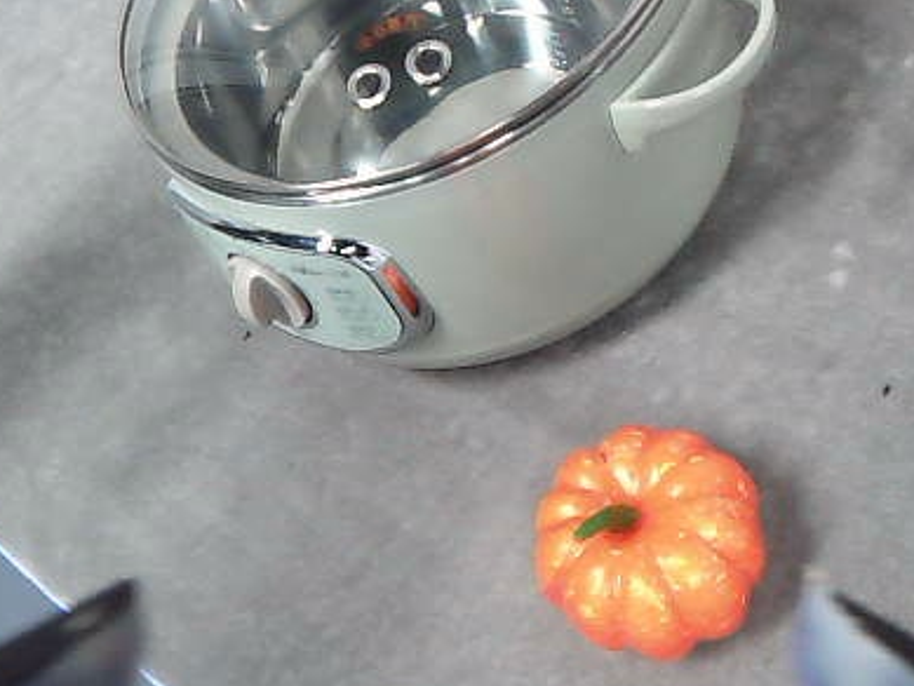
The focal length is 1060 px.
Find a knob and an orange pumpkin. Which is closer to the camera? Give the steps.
Knob: pixel (269, 299), depth ≈ 41.9 cm
Orange pumpkin: pixel (649, 518), depth ≈ 36.2 cm
Comparison: 36.2 < 41.9
Answer: orange pumpkin
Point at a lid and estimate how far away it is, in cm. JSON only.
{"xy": [355, 17], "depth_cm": 52.5}
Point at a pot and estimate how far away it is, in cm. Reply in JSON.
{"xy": [440, 76], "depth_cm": 53.9}
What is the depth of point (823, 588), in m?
0.383
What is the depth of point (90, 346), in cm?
56.6
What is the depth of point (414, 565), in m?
0.441
